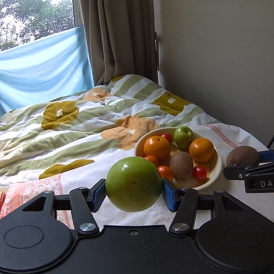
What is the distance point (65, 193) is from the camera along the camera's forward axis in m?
0.296

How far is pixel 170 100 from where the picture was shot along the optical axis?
0.954 meters

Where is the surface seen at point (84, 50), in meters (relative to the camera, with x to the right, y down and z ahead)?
(-0.462, -0.791, 1.207)

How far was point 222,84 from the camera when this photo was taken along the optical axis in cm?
86.7

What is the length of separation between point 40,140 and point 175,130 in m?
0.667

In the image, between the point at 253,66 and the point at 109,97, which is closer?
the point at 253,66

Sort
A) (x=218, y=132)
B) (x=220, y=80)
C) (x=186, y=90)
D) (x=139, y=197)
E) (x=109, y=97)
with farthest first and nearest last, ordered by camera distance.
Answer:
(x=186, y=90) > (x=109, y=97) > (x=220, y=80) > (x=218, y=132) > (x=139, y=197)

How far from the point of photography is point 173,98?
95.9cm

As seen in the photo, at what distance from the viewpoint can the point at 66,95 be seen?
1.338 m

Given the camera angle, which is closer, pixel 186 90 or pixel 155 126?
pixel 155 126

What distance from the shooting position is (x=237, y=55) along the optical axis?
0.683 meters

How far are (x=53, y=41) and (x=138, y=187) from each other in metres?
1.473

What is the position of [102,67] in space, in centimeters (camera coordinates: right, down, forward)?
(-28.2, -57.3, 118.9)

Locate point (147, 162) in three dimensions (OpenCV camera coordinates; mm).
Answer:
(9, 21, 127)

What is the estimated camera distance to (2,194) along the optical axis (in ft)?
0.887

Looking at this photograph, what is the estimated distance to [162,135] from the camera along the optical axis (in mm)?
396

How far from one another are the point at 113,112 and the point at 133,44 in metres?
0.779

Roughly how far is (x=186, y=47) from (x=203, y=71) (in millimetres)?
236

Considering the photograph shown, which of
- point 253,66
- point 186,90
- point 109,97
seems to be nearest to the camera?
point 253,66

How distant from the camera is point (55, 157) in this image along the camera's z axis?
0.639m

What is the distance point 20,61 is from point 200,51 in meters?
1.456

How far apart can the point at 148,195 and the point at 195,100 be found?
116.9 centimetres

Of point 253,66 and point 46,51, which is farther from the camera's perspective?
point 46,51
